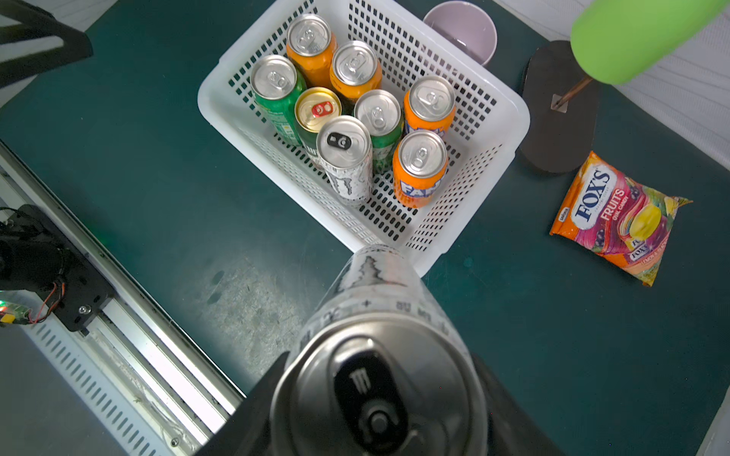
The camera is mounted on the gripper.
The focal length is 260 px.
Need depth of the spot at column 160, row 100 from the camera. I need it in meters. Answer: 0.44
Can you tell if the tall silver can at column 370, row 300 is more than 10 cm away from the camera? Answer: No.
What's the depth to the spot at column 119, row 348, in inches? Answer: 15
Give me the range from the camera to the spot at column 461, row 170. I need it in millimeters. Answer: 397
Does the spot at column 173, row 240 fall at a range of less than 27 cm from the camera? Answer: No.
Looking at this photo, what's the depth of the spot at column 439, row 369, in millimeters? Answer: 64
